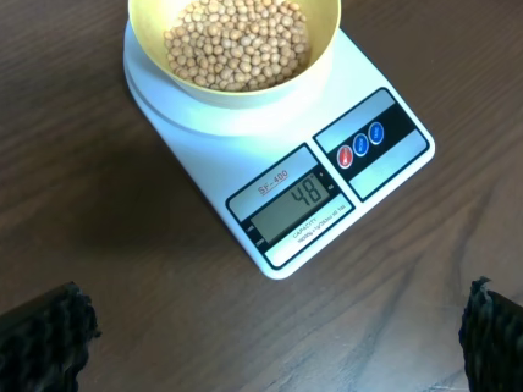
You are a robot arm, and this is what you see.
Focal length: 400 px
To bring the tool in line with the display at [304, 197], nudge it right.
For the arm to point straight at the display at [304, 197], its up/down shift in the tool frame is 2.2 in down.
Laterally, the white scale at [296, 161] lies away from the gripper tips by 0.4 in right.
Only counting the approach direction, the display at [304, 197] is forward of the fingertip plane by 6.1 in.
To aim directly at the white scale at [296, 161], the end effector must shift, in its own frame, down.
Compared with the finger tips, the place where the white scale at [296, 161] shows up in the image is higher.
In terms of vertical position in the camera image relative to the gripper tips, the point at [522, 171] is further up.
